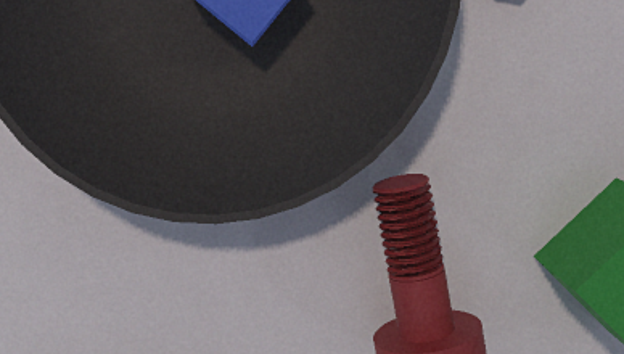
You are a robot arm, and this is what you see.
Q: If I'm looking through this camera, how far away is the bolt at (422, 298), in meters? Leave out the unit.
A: 0.331
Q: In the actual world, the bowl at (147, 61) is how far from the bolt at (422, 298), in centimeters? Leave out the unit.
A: 12.3
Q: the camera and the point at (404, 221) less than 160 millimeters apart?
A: no
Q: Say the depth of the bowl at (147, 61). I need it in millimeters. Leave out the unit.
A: 328
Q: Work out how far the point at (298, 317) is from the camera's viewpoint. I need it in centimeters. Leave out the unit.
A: 35.7
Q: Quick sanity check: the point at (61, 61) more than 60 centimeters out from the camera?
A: no
